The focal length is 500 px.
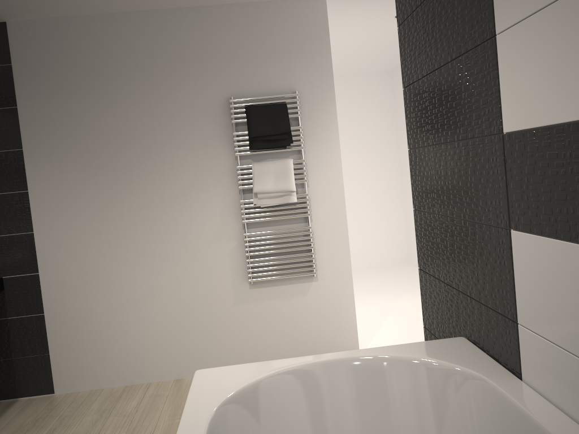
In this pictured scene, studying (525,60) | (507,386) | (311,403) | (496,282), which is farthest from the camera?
(311,403)

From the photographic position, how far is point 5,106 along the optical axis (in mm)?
3315

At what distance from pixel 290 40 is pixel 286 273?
1604mm

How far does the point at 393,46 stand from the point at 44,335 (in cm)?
409

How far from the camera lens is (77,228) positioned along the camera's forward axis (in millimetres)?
3391

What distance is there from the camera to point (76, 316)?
3.42m

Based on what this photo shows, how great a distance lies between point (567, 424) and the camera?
122 centimetres

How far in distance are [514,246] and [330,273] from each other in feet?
7.03

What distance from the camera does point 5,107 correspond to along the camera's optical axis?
10.9ft

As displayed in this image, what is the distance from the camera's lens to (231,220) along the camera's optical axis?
346 cm

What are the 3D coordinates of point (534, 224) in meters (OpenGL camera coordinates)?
(0.65, -0.06, -1.33)

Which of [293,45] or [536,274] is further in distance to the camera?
[293,45]

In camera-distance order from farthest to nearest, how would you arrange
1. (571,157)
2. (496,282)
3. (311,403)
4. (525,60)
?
(311,403)
(496,282)
(525,60)
(571,157)

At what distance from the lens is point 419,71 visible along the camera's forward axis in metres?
2.08

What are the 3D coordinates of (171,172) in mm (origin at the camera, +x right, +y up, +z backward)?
(-804, 194, -3417)

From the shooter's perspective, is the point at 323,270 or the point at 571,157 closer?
the point at 571,157

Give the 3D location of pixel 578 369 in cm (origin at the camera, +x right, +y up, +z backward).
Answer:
(70, -41, -121)

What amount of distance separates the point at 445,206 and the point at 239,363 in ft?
7.06

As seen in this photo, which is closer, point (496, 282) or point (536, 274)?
point (536, 274)

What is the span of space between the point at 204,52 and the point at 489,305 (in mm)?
2525

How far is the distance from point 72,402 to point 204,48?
250 centimetres

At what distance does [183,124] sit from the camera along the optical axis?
11.2 feet

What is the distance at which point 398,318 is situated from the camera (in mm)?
4363
